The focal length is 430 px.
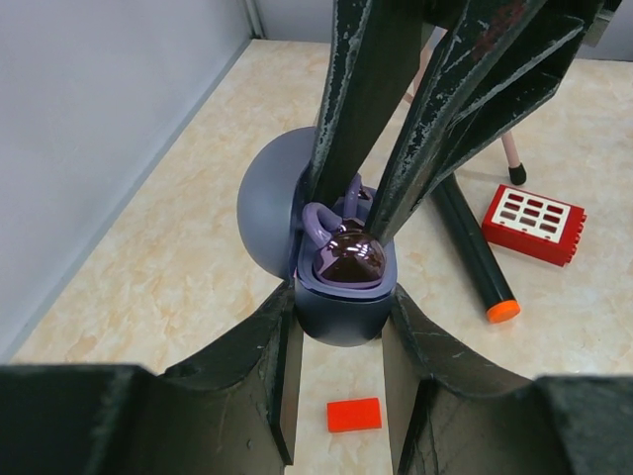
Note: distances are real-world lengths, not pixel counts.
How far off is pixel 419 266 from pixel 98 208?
470 mm

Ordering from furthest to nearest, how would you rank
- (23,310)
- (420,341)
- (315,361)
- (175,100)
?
(175,100) > (23,310) > (315,361) > (420,341)

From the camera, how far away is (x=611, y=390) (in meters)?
0.03

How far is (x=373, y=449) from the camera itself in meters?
0.39

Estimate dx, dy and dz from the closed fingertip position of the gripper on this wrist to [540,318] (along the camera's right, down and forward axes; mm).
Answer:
(225, 65, 282)

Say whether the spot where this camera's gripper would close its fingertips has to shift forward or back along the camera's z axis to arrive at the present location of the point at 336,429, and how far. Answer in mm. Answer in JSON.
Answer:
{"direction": "forward", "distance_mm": 249}

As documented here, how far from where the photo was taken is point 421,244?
510 mm

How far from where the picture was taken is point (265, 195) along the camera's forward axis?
0.11 meters

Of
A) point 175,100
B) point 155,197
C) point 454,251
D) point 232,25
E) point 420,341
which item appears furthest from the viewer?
point 232,25

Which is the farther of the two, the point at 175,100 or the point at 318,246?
the point at 175,100

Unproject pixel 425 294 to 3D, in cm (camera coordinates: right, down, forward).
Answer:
(12.2, 6.4, 47.2)

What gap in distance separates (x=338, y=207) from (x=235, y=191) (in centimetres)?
50.8

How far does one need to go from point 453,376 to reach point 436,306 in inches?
16.08

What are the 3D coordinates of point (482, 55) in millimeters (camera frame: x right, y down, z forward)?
(35, -38, 87)

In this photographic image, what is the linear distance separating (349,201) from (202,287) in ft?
1.44

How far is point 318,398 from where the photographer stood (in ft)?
1.41

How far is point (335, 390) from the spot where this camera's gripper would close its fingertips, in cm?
31.1

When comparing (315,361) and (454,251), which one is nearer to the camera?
(315,361)

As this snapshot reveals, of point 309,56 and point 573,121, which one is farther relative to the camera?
point 309,56

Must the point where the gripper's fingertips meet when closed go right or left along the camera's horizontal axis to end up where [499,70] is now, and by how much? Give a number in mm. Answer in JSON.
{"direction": "right", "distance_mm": 39}

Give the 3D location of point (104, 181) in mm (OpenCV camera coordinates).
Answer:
(-311, -82, 643)

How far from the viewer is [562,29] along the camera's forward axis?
10.8cm

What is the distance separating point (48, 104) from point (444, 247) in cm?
52.1

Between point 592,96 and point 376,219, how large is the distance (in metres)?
0.66

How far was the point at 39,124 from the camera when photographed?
544 mm

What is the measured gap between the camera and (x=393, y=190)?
104mm

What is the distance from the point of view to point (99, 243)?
23.90 inches
